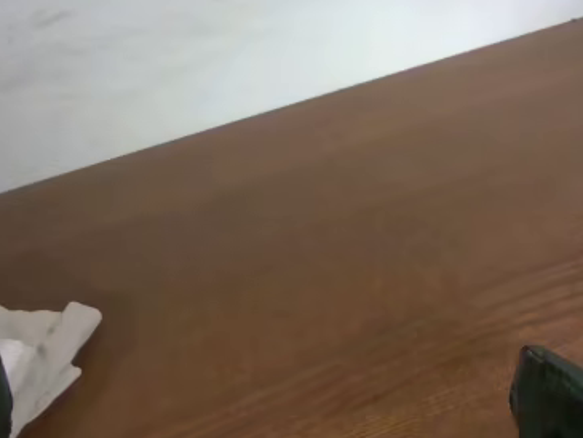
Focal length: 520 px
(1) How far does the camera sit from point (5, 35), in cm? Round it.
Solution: Maybe 50 centimeters.
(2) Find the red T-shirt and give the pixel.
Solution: No red T-shirt in view, so I can't say.
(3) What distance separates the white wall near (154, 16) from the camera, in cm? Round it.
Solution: It's about 54 centimeters away.
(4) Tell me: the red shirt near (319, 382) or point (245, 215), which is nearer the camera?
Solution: There isn't a red shirt in this view.
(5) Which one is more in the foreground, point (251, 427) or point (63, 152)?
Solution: It's point (251, 427).
